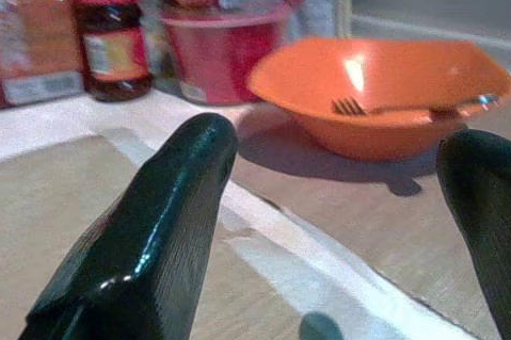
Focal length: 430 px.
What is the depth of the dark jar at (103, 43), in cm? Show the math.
Physical size: about 5.9 cm
Endpoints: (81, 47), (142, 38)
Size in the image = sqrt((142 - 81)^2 + (47 - 38)^2) = 62 px
Depth = focal length * physical size / size in the image = 430 * 5.9 / 62 = 40.9 cm
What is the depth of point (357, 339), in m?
0.177
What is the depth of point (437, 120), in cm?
24.5
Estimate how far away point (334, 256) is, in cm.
22.1
